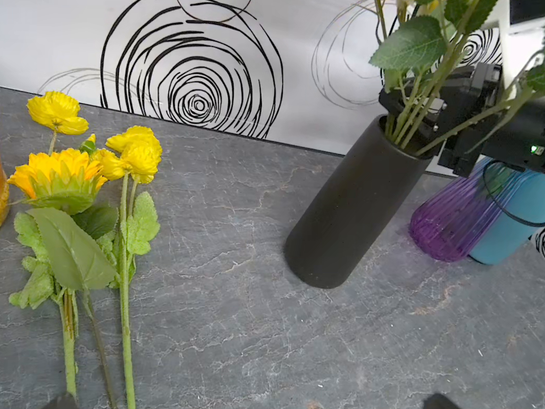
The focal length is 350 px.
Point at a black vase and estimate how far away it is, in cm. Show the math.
Location: (361, 196)
Opposite edges: (326, 182), (386, 225)
Span in the image = sqrt((386 - 326)^2 + (225 - 182)^2) = 74 px
Actual span: about 7.8 cm
Distance from the camera = focal length * actual span / span in the image = 350 * 7.8 / 74 = 36.9 cm
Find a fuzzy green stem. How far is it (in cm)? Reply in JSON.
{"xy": [124, 211], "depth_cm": 40.5}
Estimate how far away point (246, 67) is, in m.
0.608
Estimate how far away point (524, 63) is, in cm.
27.0
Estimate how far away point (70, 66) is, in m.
0.551
